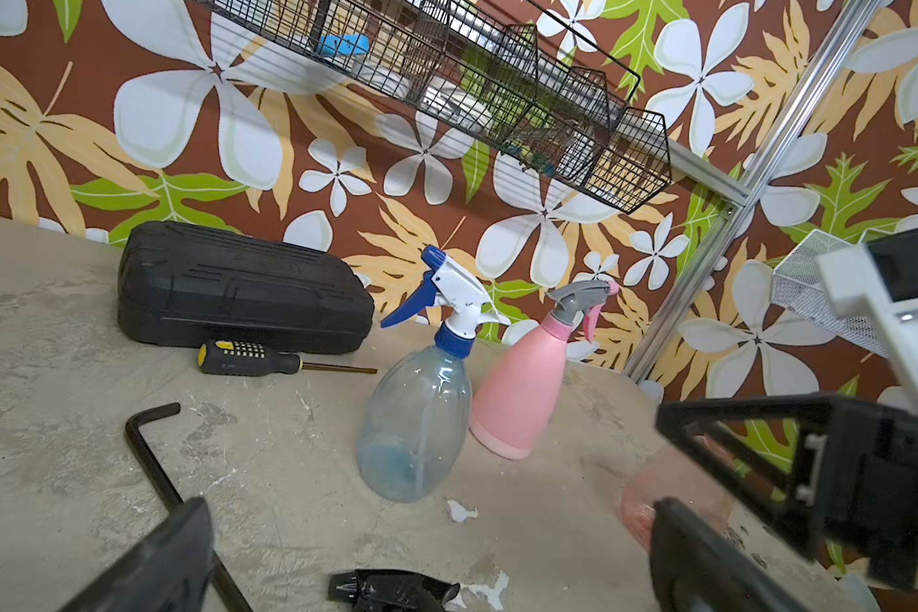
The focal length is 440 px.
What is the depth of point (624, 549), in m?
0.439
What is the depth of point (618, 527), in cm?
46.5
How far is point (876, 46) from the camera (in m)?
0.709
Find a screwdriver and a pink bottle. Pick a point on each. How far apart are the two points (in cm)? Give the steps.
Screwdriver: at (227, 357), depth ≈ 39.5 cm
Pink bottle: at (516, 398), depth ≈ 47.0 cm
Difference in the image plane ≈ 27.8 cm
Depth difference = 47.0 - 39.5 = 7.5 cm
Total distance = √(difference in the image plane² + depth difference²) = √(27.8² + 7.5²) = 28.8 cm
